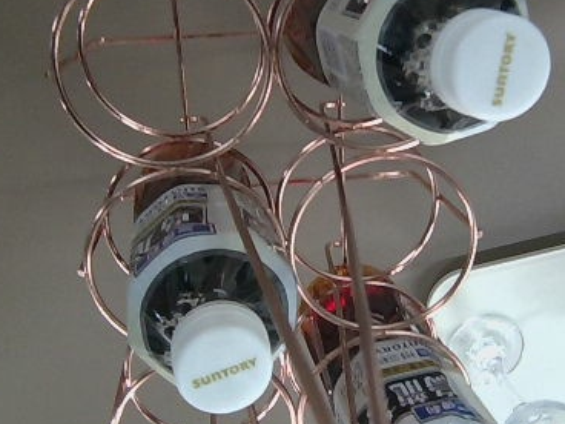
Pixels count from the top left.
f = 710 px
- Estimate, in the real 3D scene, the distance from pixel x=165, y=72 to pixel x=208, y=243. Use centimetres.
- The distance is about 22.0 cm.
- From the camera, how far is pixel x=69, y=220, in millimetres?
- Around 481 mm.
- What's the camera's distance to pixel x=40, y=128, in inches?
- 17.9 in, roughly.
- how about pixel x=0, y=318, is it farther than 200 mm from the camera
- Yes.
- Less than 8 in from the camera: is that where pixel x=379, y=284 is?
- No.
